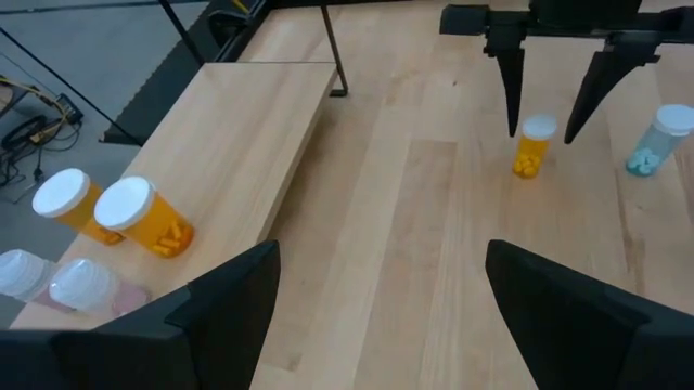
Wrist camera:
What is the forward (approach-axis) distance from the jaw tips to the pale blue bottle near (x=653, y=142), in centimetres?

18.1cm.

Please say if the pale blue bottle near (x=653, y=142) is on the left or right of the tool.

Right.

